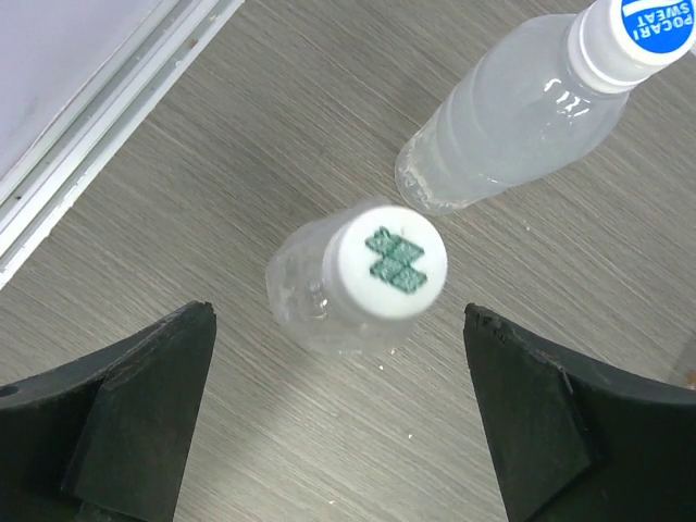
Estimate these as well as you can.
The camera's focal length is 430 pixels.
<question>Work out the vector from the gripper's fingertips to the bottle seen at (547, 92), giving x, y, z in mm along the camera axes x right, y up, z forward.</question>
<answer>78, 82, 10</answer>
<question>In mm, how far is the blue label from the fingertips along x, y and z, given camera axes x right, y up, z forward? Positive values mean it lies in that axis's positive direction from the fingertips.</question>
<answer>97, 90, -21</answer>
